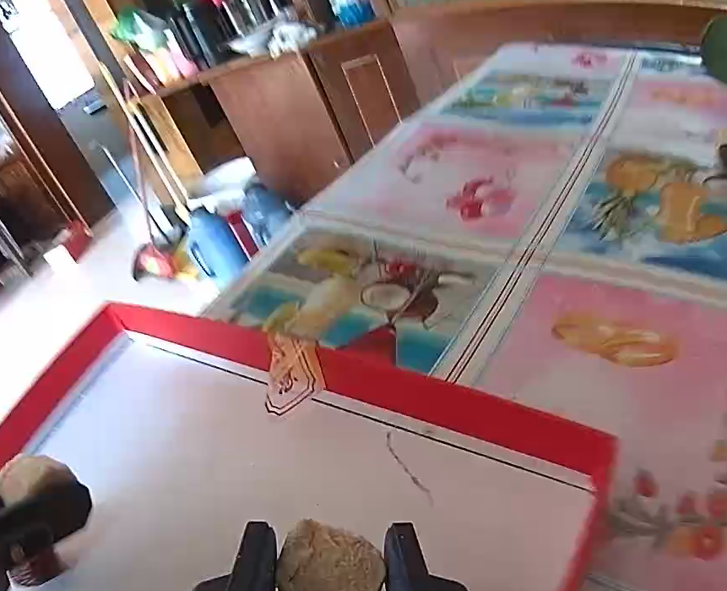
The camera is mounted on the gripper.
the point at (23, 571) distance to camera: 15.1 cm
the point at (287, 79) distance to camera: 131.2 cm
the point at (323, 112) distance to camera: 134.3 cm
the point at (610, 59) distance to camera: 43.6 cm
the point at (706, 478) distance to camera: 13.1 cm
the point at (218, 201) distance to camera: 164.9 cm
